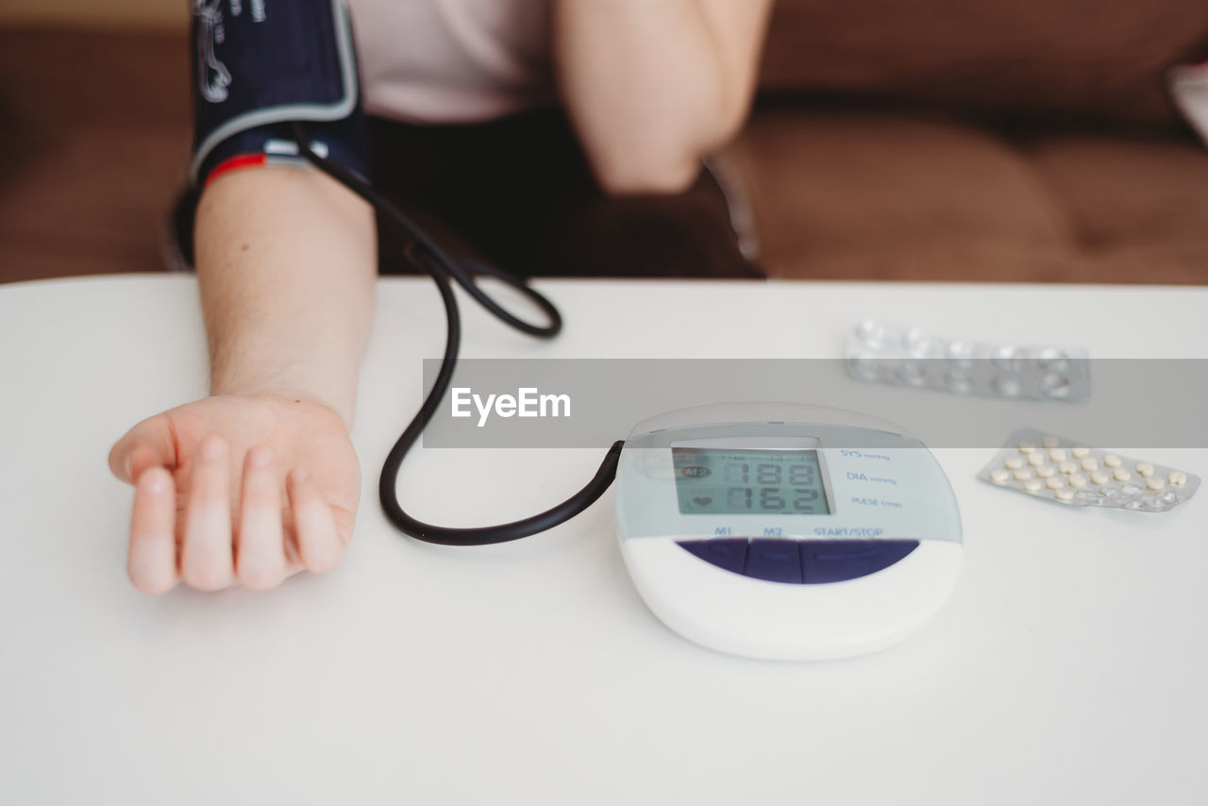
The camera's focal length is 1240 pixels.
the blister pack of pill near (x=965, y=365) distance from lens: 579 millimetres
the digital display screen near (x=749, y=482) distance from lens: 474 millimetres
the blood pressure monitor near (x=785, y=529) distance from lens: 454 millimetres
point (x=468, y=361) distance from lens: 582 millimetres
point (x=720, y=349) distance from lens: 596 millimetres
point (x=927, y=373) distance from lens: 573 millimetres
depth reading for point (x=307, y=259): 587 millimetres
